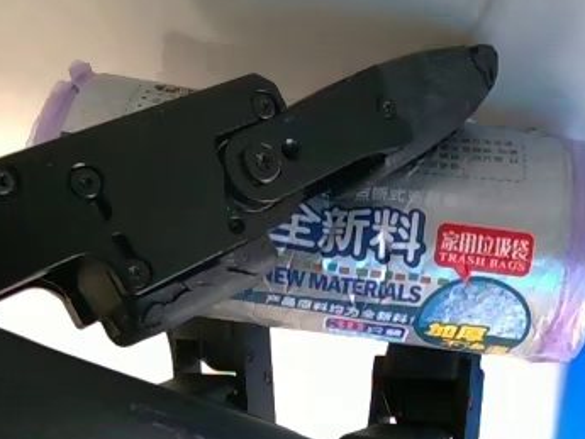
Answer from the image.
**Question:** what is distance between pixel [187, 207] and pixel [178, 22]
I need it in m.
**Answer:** 0.078 metres.

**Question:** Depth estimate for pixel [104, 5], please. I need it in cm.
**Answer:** 15.2 centimetres.

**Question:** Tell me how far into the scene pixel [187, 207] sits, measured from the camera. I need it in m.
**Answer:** 0.086 metres.

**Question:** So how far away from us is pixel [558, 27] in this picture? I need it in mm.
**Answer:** 130 millimetres.

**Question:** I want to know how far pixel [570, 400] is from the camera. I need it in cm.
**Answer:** 19.6 centimetres.

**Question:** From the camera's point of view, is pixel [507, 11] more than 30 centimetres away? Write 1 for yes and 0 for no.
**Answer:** 0

